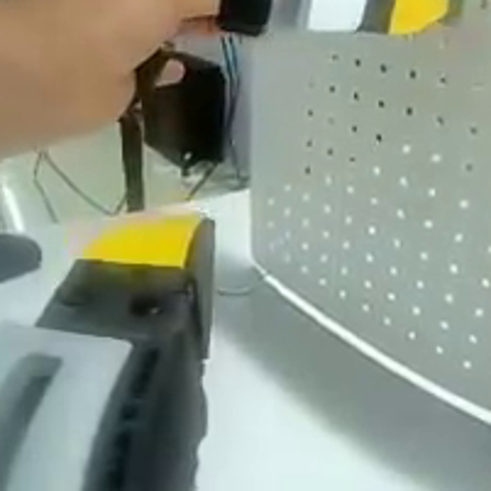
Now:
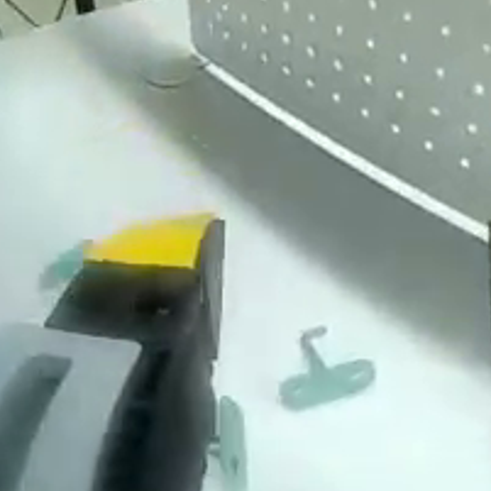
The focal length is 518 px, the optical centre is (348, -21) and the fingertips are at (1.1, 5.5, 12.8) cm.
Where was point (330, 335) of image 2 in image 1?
out of view
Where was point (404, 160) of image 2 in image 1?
[450, 357]
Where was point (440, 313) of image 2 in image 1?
out of view
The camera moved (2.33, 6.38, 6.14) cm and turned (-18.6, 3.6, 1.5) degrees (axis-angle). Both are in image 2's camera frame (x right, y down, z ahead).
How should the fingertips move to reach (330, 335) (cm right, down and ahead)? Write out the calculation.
Same point in image 1: out of view, so can't triangulate
Depth ≈ 21.7 cm
Right of the camera ≈ -0.9 cm
Down from the camera ≈ 18.0 cm
From the fingertips = (right, down, depth) - fingertips = (-0.9, 18.0, 21.7) - (1.1, 5.5, 12.8) = (-2.0, 12.5, 8.9) cm
Between the fingers? no
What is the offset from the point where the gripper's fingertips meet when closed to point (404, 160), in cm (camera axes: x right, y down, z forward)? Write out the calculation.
Same point in image 1: (450, 357)
Lens distortion: too large to triangulate
Depth ≈ 31.6 cm
Right of the camera ≈ 3.6 cm
Down from the camera ≈ 11.5 cm
From the fingertips = (right, down, depth) - fingertips = (3.6, 11.5, 31.6) - (1.1, 5.5, 12.8) = (2.5, 6.0, 18.8) cm
Between the fingers? no
